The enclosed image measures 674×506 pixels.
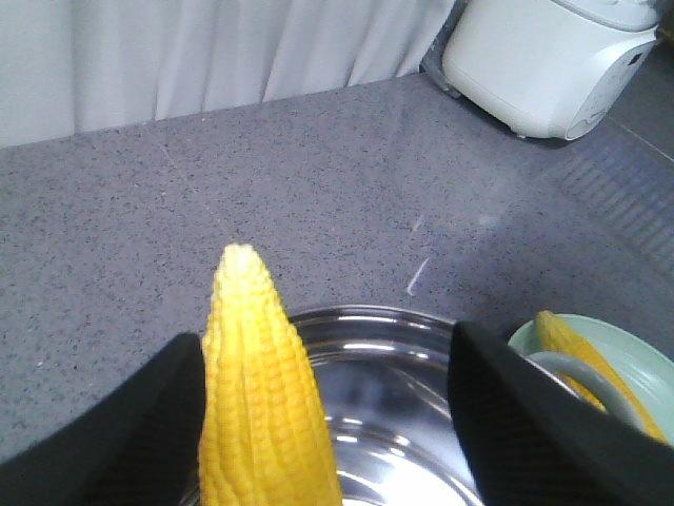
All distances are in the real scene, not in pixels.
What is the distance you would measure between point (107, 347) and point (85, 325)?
0.021 meters

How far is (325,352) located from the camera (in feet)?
0.738

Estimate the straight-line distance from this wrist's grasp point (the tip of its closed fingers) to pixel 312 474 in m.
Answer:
0.037

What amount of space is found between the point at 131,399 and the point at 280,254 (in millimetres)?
322

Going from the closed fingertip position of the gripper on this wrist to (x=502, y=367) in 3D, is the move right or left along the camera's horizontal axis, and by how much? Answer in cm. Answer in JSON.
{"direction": "right", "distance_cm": 3.2}

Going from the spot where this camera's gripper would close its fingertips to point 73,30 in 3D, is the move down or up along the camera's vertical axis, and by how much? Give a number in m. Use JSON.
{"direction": "up", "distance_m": 0.172}

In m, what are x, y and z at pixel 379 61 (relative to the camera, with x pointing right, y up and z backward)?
(0.065, 0.203, -0.629)

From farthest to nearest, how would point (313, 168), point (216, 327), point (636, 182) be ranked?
point (636, 182), point (313, 168), point (216, 327)

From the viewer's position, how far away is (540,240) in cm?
53.0

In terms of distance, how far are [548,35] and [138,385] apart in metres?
0.610

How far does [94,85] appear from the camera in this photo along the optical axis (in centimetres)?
41.5

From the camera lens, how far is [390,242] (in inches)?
17.91

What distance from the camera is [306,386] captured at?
14.7 cm

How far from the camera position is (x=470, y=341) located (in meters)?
0.106

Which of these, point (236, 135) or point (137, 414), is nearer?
point (137, 414)

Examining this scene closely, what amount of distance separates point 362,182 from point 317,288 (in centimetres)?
14.5

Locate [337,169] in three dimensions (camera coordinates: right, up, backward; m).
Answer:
(0.012, 0.059, -0.505)

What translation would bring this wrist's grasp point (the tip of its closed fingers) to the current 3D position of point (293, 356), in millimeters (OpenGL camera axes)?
(-10, -7, -31)

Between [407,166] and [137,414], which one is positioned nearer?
[137,414]

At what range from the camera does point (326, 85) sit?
1.954 feet

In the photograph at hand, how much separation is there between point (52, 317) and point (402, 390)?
0.222 meters

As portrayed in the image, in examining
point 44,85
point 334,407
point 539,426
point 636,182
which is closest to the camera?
point 539,426

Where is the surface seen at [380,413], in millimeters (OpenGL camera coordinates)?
(25, -84, -239)

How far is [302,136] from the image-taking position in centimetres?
52.4

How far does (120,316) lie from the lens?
0.336 m

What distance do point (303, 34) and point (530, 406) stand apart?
0.489m
